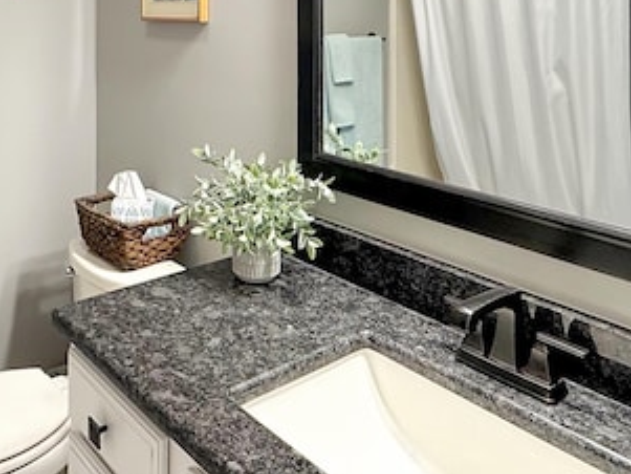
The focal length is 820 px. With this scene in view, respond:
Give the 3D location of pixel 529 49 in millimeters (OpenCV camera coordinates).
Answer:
(294, -259, 1208)

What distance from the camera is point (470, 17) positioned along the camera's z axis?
1.29 metres

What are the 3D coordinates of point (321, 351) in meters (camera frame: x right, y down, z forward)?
(0.01, 0.17, 1.22)

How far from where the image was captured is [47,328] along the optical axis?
2.44m

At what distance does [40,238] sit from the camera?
7.79 ft

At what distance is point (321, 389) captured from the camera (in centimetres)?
119

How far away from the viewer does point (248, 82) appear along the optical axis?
5.96 feet

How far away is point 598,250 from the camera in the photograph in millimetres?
1132

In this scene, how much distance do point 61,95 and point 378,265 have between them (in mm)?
1304

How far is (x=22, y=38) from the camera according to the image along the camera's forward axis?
2.24 metres

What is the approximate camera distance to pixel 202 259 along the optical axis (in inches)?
79.0

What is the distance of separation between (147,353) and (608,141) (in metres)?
0.69

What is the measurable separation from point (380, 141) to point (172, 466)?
27.8 inches

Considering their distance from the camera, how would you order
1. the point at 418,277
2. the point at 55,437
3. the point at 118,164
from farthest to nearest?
the point at 118,164 > the point at 55,437 > the point at 418,277

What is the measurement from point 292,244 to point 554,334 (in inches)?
23.4

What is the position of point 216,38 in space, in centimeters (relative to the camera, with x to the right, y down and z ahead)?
(-23, -45, 188)

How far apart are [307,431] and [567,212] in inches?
18.5

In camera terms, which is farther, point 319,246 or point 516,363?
point 319,246

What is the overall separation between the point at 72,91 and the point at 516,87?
1528 mm

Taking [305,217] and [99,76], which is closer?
[305,217]

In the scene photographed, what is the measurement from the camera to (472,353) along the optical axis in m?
1.19

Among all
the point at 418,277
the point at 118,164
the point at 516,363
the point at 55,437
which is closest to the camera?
the point at 516,363

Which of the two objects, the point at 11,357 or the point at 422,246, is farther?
the point at 11,357
